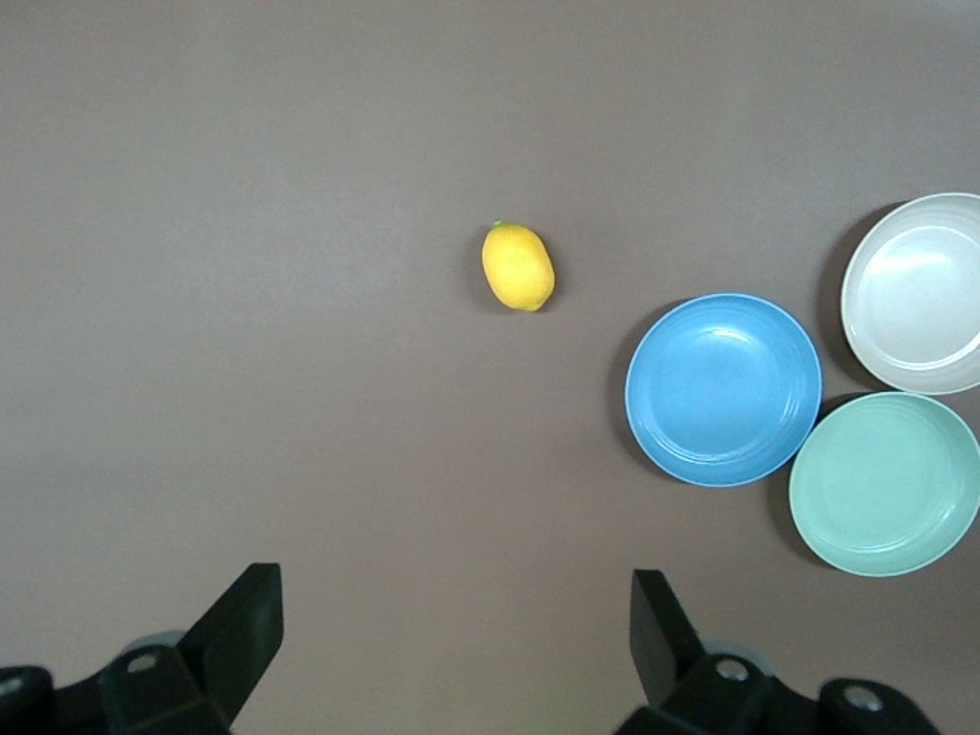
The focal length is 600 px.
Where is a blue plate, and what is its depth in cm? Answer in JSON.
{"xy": [723, 378], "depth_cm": 61.3}
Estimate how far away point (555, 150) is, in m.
0.59
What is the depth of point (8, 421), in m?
0.64
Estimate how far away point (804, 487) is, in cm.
62.3
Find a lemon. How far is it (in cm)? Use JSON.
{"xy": [518, 268], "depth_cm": 55.0}
